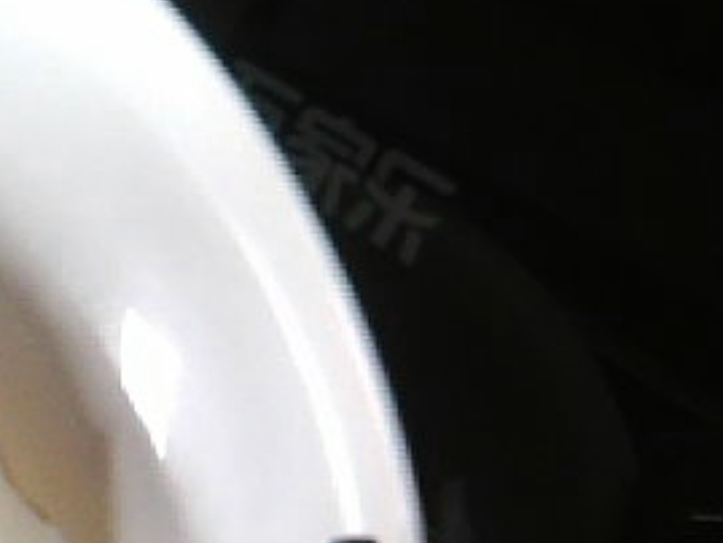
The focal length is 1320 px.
From where the picture was taken, the spot at pixel <116, 143> is about 5.5 inches away.
Taking depth into account, the spot at pixel <299, 245> and the spot at pixel <262, 369> are 0.5 inches apart.
The distance from the camera to the spot at pixel <299, 245> is 5.0 inches.
From the viewpoint of this photo, the spot at pixel <30, 463> is 5.9 inches away.
In camera coordinates, the spot at pixel <442, 415> has a depth of 7.4 inches.
The spot at pixel <253, 350> sits 5.2 inches from the camera.
From where the picture was taken, the spot at pixel <262, 369> is about 5.2 inches away.
Straight-line distance, the spot at pixel <270, 331> to the spot at pixel <30, 463>: 1.5 inches.
